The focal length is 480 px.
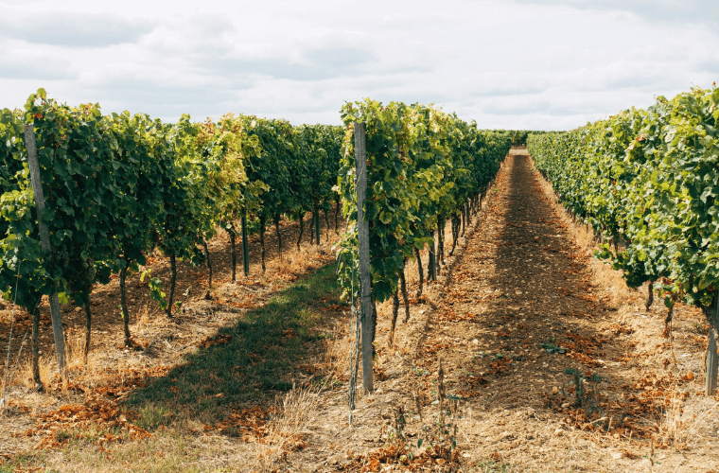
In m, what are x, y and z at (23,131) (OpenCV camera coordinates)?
(-4.62, -1.45, 6.55)

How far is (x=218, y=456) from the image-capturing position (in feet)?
16.7

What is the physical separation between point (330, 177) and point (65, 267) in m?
11.0

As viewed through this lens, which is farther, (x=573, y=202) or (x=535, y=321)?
(x=573, y=202)

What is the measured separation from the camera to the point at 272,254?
1580 cm

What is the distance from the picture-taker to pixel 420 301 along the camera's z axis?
403 inches

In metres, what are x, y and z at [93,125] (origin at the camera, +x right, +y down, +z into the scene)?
(-3.93, -1.64, 7.05)

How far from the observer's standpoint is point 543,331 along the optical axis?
8555 mm

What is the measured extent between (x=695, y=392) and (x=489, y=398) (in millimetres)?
2755

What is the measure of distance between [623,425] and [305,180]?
11302mm

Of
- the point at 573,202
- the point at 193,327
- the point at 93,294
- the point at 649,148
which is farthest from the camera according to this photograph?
the point at 573,202

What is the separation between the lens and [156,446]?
5.24m

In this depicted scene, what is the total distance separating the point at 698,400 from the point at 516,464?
3012 mm

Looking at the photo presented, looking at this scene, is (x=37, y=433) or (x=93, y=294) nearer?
(x=37, y=433)

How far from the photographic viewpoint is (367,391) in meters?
6.45

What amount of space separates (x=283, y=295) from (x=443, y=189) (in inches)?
176

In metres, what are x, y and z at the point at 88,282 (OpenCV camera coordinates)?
(-4.08, 0.69, 7.18)

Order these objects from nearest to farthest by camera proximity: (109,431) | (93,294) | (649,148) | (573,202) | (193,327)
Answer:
(109,431) < (649,148) < (193,327) < (93,294) < (573,202)

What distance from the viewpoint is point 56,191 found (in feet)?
22.3

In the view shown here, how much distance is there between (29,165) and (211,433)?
4.36 metres

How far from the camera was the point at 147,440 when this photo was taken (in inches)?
211

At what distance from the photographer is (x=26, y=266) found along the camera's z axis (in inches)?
250

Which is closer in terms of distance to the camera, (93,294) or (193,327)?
(193,327)
